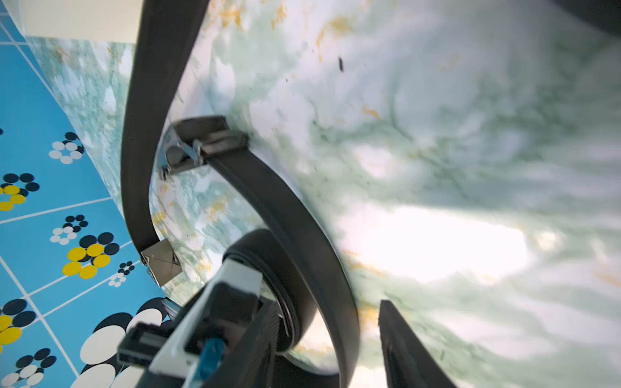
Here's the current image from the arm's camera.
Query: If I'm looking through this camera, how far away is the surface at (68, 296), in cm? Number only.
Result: 47.5
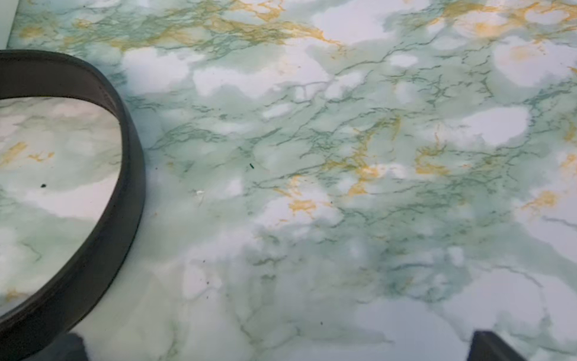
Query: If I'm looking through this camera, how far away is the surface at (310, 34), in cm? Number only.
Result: 26.9
